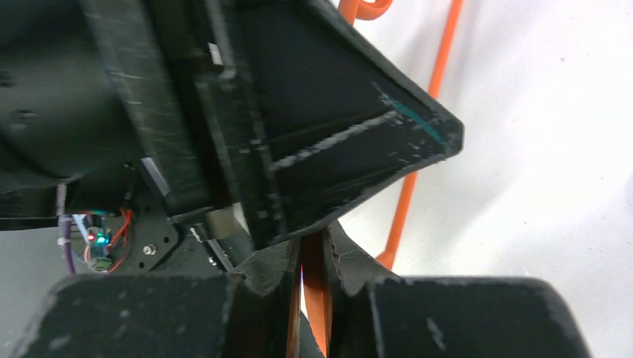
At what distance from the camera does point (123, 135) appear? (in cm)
8.4
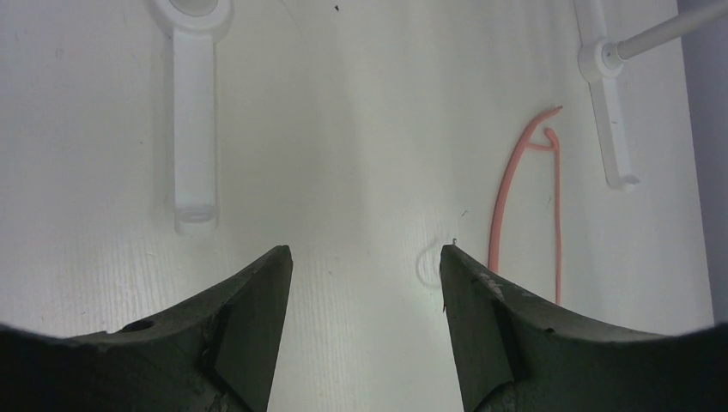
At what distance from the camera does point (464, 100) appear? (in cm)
42.1
